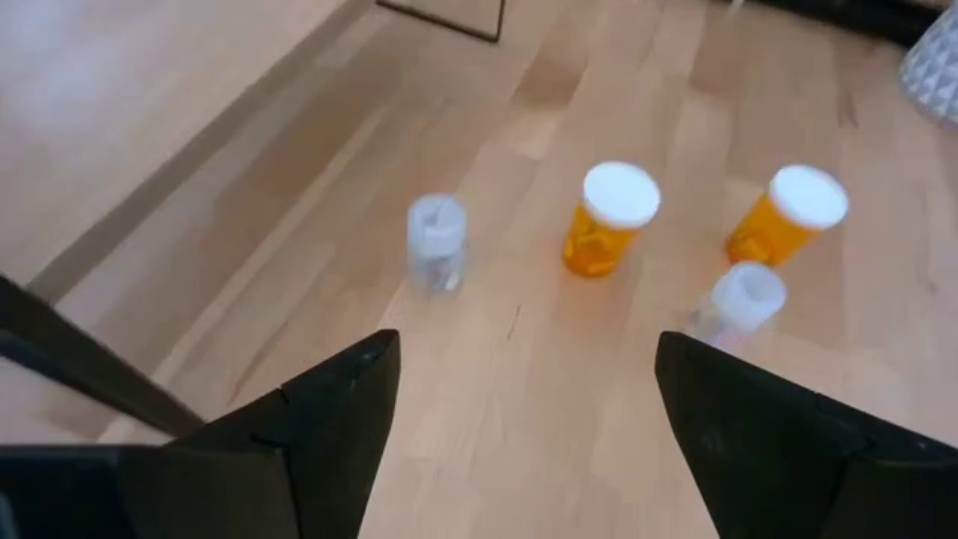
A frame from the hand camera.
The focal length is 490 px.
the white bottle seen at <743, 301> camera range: 10.3in.
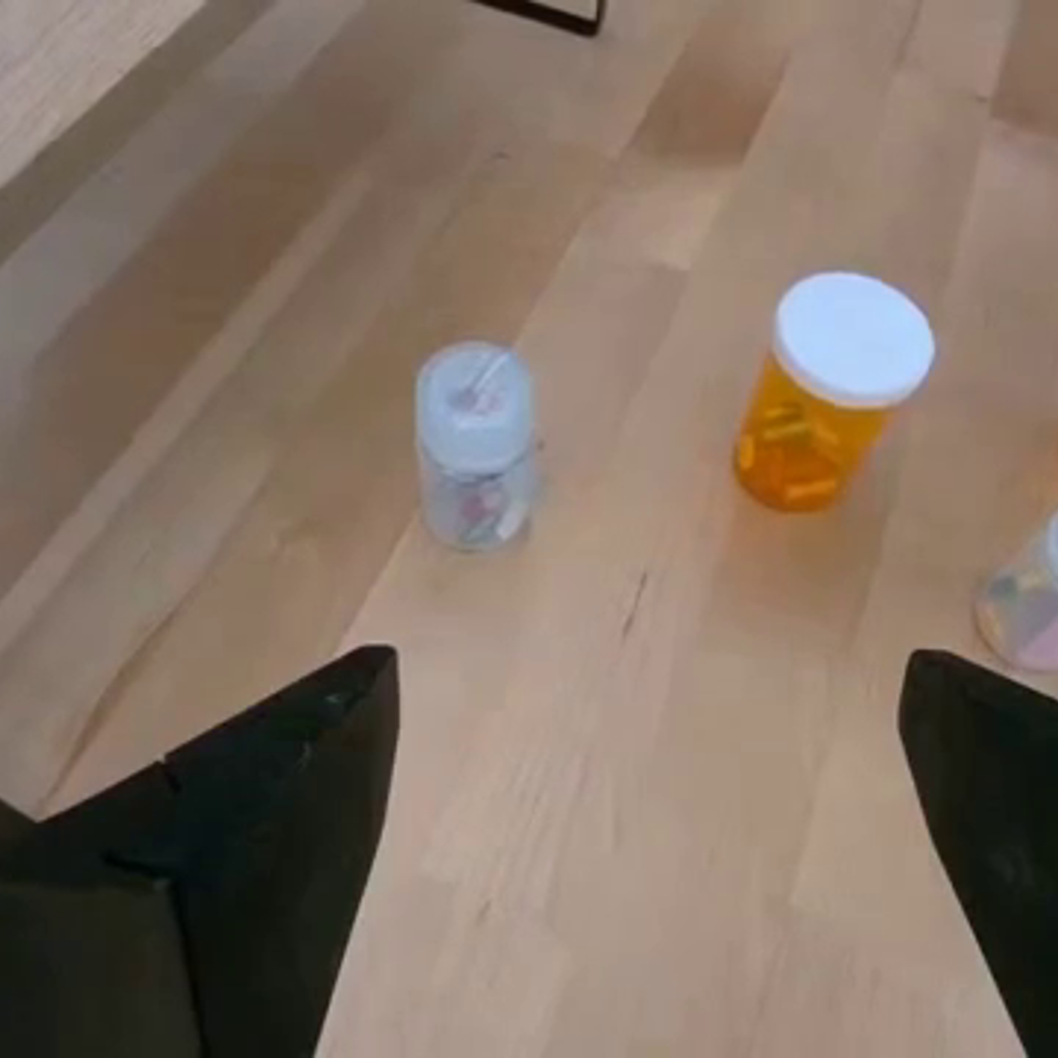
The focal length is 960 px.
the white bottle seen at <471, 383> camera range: 10.0in.
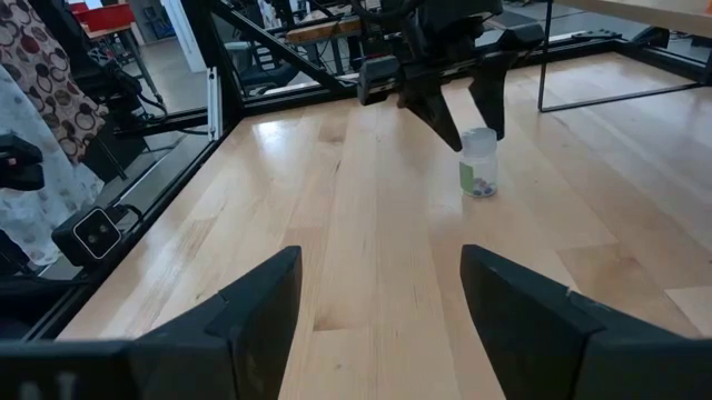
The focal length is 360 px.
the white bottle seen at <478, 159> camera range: 13.3in.
